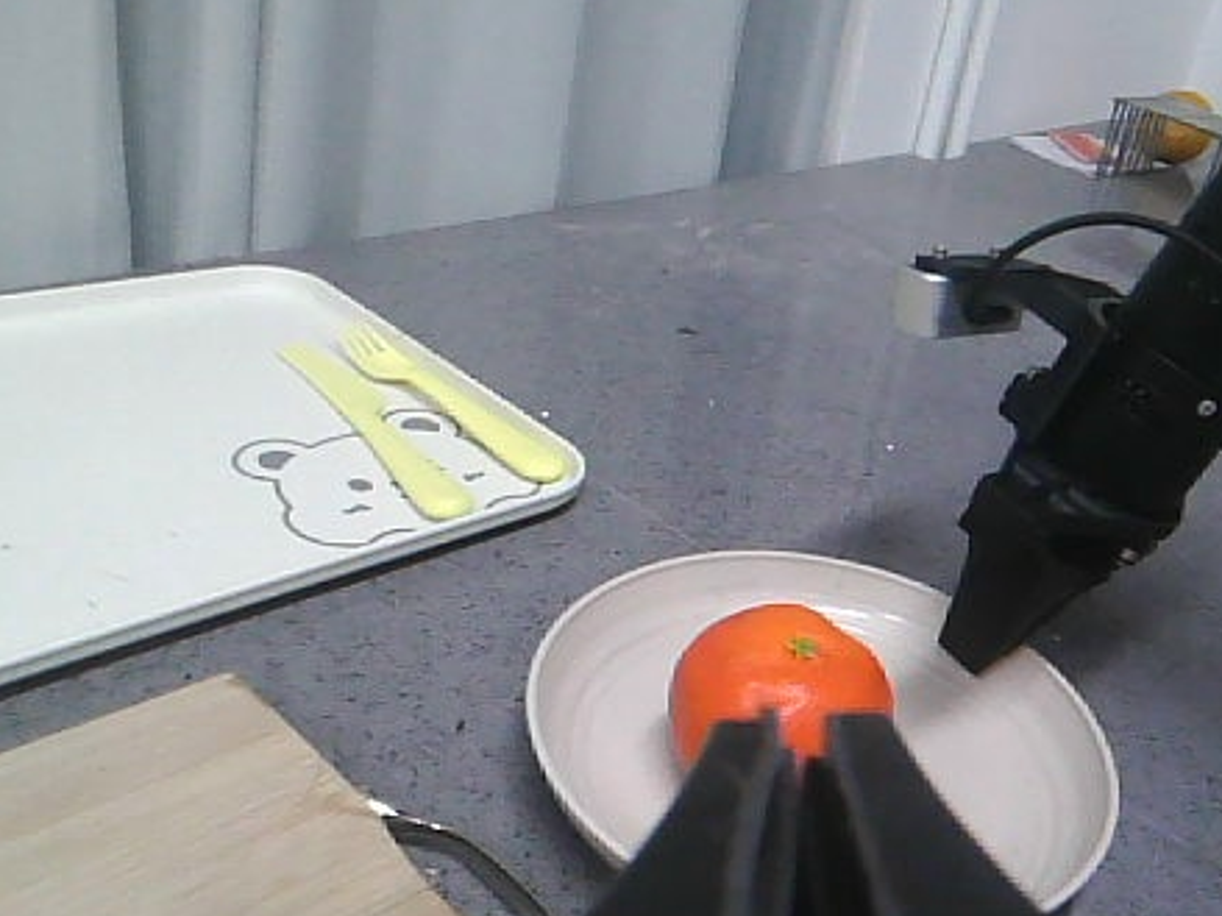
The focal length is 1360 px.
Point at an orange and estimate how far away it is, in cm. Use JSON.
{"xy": [769, 658], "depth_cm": 42.8}
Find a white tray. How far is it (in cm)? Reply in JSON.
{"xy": [132, 477], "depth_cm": 54.3}
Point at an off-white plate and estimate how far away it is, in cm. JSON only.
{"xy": [1009, 744], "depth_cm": 49.2}
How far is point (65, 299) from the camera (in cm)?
65.1
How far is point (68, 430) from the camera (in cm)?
56.5
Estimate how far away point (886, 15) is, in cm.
113.7
